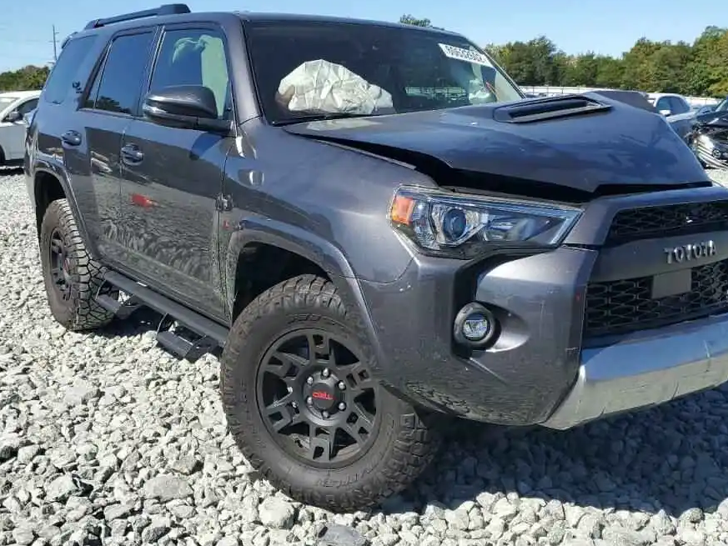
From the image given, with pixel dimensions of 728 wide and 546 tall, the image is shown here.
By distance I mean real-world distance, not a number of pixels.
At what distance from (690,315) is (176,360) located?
123 inches

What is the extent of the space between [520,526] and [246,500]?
3.60 feet

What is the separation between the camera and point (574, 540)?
9.61 feet

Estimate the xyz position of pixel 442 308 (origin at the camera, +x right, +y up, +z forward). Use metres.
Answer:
(0.25, -0.11, 2.54)

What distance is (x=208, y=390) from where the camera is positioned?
443 cm

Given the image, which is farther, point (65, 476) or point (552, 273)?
point (65, 476)

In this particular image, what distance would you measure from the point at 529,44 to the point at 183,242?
75301mm

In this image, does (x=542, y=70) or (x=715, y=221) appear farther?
(x=542, y=70)

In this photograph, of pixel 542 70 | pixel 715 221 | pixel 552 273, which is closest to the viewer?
pixel 552 273

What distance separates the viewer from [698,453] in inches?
141

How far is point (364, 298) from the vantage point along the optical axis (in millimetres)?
2680

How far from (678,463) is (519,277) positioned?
1577 millimetres

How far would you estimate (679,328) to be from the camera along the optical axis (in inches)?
110

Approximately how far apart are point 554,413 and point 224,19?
2431 mm

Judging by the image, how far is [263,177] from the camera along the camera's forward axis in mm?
3178

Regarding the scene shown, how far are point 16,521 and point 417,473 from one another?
1.57 meters

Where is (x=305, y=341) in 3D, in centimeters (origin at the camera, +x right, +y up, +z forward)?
(-22, -26, 310)

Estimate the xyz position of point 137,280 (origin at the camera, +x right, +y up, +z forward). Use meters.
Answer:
(-1.26, -0.04, 4.56)

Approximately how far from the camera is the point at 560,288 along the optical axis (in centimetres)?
248

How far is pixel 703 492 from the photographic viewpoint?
328 cm

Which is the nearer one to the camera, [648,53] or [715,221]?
[715,221]

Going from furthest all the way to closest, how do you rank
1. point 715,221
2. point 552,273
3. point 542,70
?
point 542,70 → point 715,221 → point 552,273

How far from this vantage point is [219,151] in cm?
347
